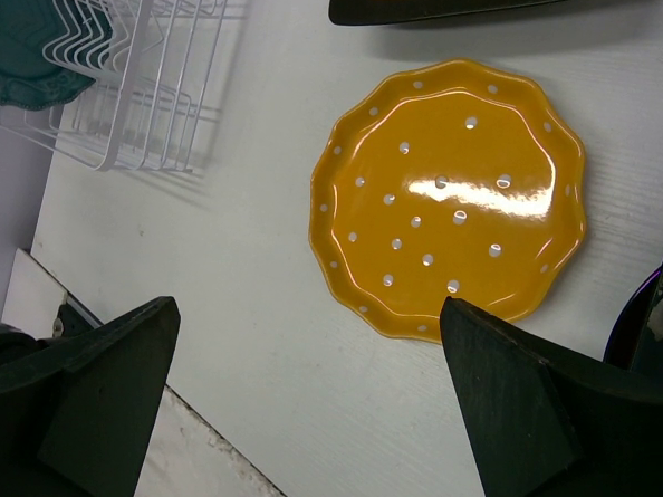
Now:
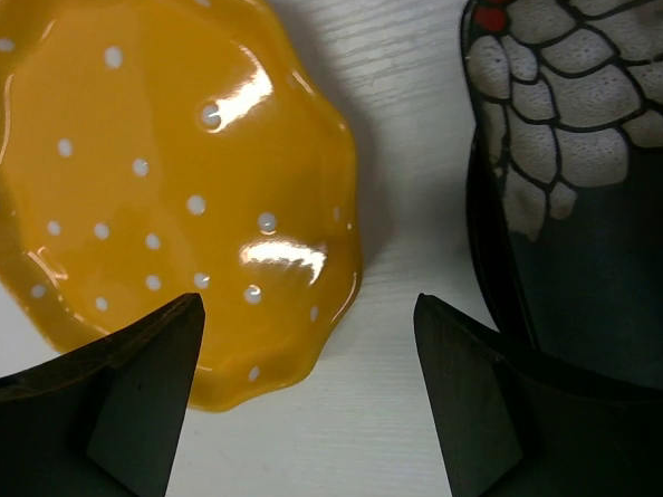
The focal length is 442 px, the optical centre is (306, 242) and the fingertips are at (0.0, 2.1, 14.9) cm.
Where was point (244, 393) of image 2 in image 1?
[409, 335]
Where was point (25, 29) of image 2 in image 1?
[435, 84]
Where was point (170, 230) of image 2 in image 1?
[431, 222]
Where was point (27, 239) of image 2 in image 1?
[338, 177]
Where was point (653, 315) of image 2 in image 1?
out of view
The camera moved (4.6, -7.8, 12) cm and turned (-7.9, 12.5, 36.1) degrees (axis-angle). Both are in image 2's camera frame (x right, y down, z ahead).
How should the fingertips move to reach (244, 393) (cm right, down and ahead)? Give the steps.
In image 1: (409, 335)
Lens distortion: small
With the camera's turn undone = (409, 335) rotated by (7.9, -12.5, -36.1) degrees = (331, 228)
Disparity in y = 228 - 393 = -165 px
Pixels from centre = 228 - 242 = -14 px
Depth = (focal length × move down - pixels from centre × move ahead) / disparity = (442 × (-7.8) - (-14) × 12) / (-165) = (-3447.6 - (-168)) / (-165) = -3279.6 / (-165) = 19.9 cm
Right of the camera = (x - centre x) × depth / focal length = (244 - 306) × 19.9 / 442 = -2.8 cm
Down from the camera = (y - centre y) × depth / focal length = (393 - 242) × 19.9 / 442 = 6.8 cm
Offset = (right, down, depth) - fingertips = (-2.8, 6.8, 19.9) - (0.0, 2.1, 14.9) = (-2.8, 4.7, 5.0) cm
Would closing now pinch that exact spot? no
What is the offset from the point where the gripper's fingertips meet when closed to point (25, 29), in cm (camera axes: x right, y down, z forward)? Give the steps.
In image 1: (435, 84)
Lens distortion: small
With the camera's turn undone = (435, 84) rotated by (7.9, -12.5, -36.1) degrees = (205, -2)
Disparity in x = 205 - 25 = 180 px
Pixels from centre = 205 - 306 = -101 px
Depth = (focal length × move right - pixels from centre × move ahead) / disparity = (442 × 4.6 - (-101) × 12) / 180 = (2033.2 - (-1212)) / 180 = 3245.2 / 180 = 18.0 cm
Right of the camera ≈ -11.6 cm
Down from the camera ≈ -8.8 cm
Offset = (right, down, depth) - fingertips = (-11.6, -8.8, 18.0) - (0.0, 2.1, 14.9) = (-11.6, -10.9, 3.1) cm
Would closing now pinch that exact spot? no
